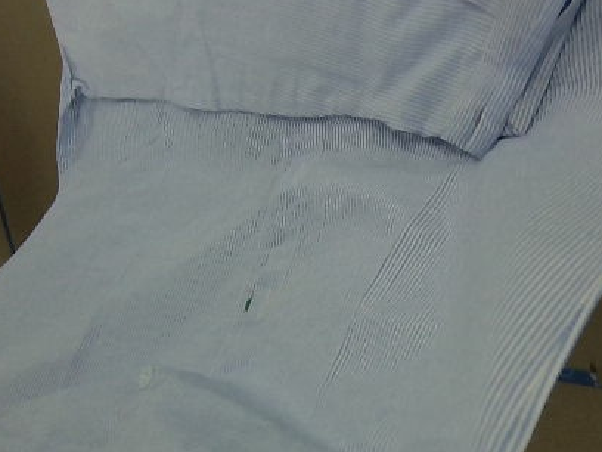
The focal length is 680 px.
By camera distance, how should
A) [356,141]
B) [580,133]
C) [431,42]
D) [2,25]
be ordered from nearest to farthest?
[580,133]
[431,42]
[356,141]
[2,25]

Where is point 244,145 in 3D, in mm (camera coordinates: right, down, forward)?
(-41, -59, 511)

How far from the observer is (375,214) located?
0.417m

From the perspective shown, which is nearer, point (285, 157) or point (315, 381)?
point (315, 381)

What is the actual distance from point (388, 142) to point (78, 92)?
325mm

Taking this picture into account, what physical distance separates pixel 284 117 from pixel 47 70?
29.7 cm

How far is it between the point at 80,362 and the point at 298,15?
0.264m

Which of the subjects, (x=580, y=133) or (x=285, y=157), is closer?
(x=580, y=133)

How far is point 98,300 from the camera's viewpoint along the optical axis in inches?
19.29

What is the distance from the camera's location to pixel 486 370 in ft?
0.733

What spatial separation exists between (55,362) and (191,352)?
0.293 feet

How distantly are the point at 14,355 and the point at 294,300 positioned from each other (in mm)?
189

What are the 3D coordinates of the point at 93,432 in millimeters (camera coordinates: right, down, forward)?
(-108, 108, 364)

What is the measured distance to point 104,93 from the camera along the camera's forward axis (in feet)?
1.995

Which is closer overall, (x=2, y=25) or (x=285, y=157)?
(x=285, y=157)

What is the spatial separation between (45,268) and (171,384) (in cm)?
20.2

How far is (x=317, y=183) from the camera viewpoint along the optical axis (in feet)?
1.487

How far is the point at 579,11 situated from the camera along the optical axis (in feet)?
1.119

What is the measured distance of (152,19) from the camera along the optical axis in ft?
1.783

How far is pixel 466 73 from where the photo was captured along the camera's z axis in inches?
15.10

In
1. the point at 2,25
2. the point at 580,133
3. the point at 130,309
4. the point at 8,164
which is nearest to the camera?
the point at 580,133

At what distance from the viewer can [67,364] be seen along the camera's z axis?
0.450 m

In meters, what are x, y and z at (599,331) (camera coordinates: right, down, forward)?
(0.171, 0.060, 0.376)
